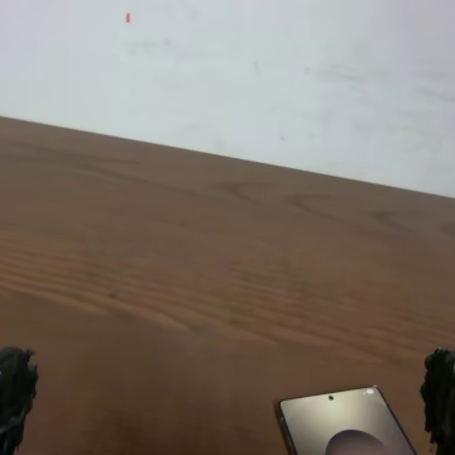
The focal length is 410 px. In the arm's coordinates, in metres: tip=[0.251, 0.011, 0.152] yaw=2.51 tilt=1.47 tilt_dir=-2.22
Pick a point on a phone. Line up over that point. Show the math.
Phone: pixel (338, 422)
Spot straight below the gripper: below the image
Gap right in the image ~ 0.093 m
Gap up in the image ~ 0.094 m
Image right, in the arm's axes = (cos(yaw), sin(yaw)) = (cos(2.51), sin(2.51)) = (-0.807, 0.590)
Image up, in the arm's axes = (-sin(yaw), cos(yaw)) = (-0.590, -0.807)
Move = gap right * image right + gap up * image up = 0.093 * (-0.807, 0.590) + 0.094 * (-0.590, -0.807) = (-0.131, -0.021) m
Goal = tip + move = (0.251, 0.011) + (-0.131, -0.021) = (0.120, -0.010) m
Distance to move = sqrt((-0.131)**2 + (-0.021)**2) = 0.133 m
Lined up before moving (within 0.02 m)? 0.133 >= 0.02, so no
